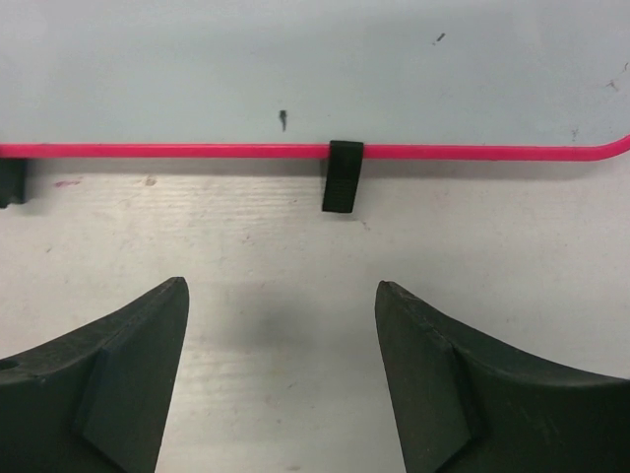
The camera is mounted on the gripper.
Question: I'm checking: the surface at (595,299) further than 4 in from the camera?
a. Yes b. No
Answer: a.

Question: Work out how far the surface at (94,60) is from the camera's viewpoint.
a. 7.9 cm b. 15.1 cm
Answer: b.

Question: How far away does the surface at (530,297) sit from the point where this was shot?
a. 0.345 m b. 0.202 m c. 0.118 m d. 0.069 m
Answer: b.

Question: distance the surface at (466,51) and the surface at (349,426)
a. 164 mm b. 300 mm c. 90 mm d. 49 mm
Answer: a.

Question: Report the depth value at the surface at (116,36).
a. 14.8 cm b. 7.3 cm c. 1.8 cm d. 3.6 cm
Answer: a.

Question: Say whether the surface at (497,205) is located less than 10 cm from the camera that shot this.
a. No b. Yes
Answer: a.

